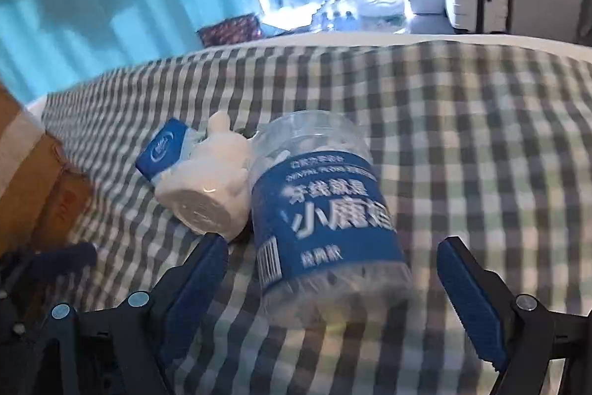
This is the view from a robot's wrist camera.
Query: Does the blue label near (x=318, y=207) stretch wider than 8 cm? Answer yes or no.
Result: no
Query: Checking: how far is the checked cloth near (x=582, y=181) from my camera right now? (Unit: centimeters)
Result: roughly 12.2 cm
